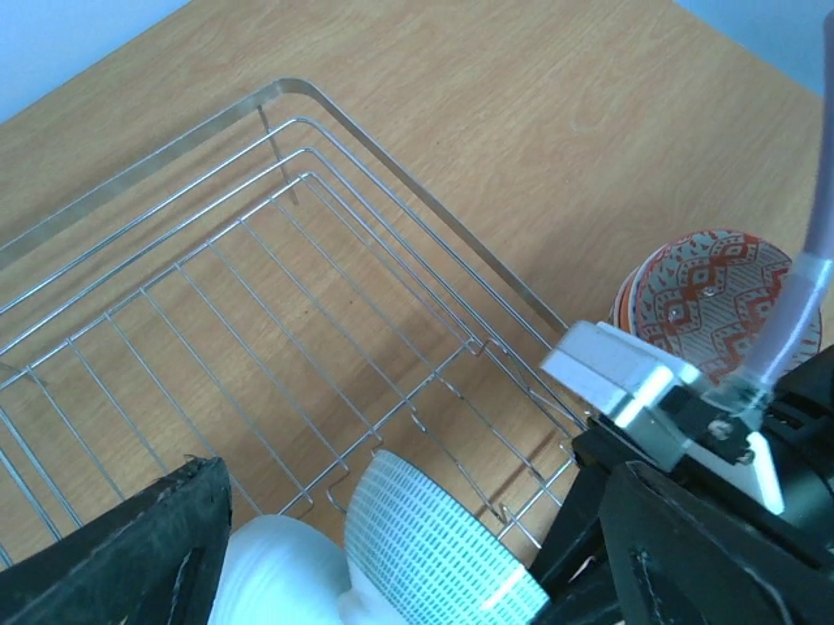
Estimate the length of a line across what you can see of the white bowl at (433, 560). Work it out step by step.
Actual span ~ 4.2 cm
Edges: (389, 601), (474, 517)
Span in pixels = sqrt((474 - 389)**2 + (601 - 517)**2) = 120 px
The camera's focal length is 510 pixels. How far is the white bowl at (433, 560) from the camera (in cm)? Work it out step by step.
Depth = focal length * actual span / span in pixels = 510 * 4.2 / 120 = 17.9 cm
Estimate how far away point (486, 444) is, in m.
0.381
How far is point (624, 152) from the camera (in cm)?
47.7
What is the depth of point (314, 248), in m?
0.423
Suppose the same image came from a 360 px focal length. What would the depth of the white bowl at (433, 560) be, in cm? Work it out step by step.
Depth = focal length * actual span / span in pixels = 360 * 4.2 / 120 = 12.6 cm
